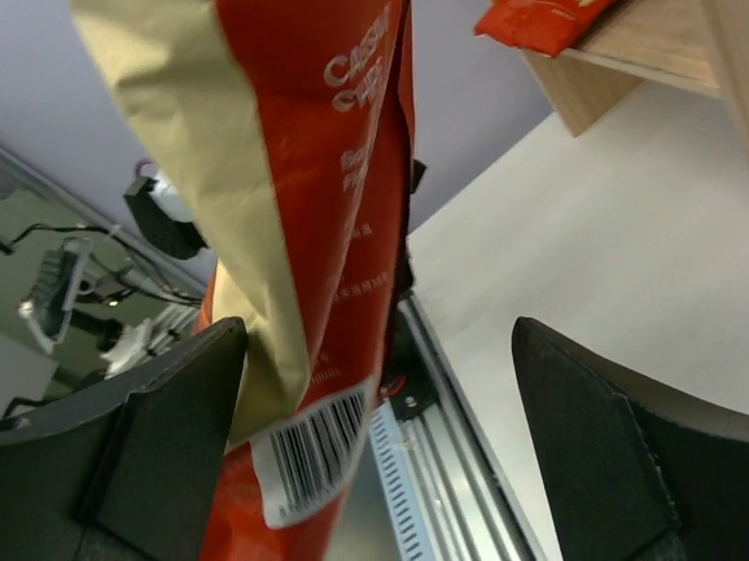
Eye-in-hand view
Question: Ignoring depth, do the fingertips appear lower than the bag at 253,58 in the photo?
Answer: yes

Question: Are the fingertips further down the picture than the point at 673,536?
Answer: no

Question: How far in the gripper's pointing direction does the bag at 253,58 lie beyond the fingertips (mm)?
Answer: 21 mm

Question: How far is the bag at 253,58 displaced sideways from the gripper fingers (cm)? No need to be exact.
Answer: left by 3 cm

